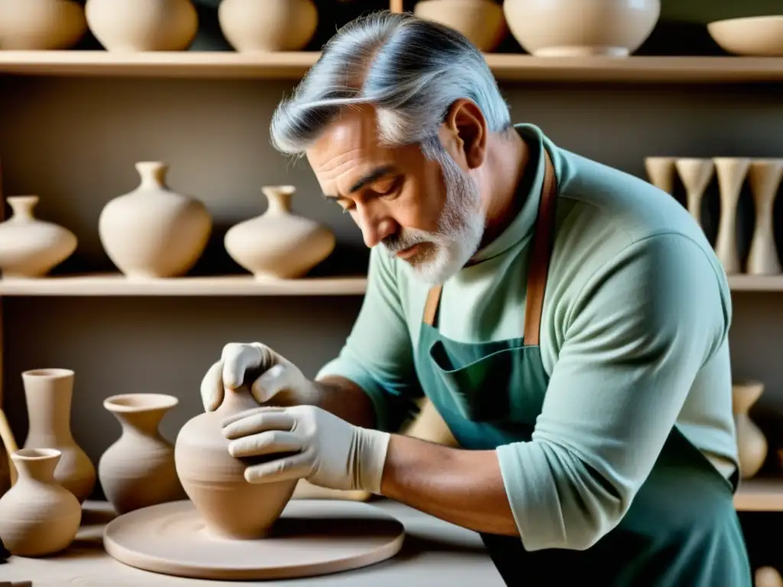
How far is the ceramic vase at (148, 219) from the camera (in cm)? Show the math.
Edges: (111, 199), (183, 275)
True size ≈ 23.6 cm
Size in the image = sqrt((183 - 111)^2 + (275 - 199)^2) = 105 px
Focal length ≈ 1020 px
Depth = focal length * true size / size in the image = 1020 * 23.6 / 105 = 229.3 cm
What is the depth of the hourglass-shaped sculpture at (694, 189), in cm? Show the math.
Edges: (699, 158), (699, 224)
True size ≈ 15.5 cm
Size in the image = 224 - 158 = 66 px
Depth = focal length * true size / size in the image = 1020 * 15.5 / 66 = 239.5 cm
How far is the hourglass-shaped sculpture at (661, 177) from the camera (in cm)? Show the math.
Edges: (668, 156), (668, 193)
True size ≈ 8.7 cm
Size in the image = 193 - 156 = 37 px
Depth = focal length * true size / size in the image = 1020 * 8.7 / 37 = 239.8 cm
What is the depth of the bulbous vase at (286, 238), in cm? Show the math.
Edges: (262, 187), (322, 260)
True size ≈ 21.6 cm
Size in the image = sqrt((322 - 262)^2 + (260 - 187)^2) = 94 px
Depth = focal length * true size / size in the image = 1020 * 21.6 / 94 = 234.4 cm
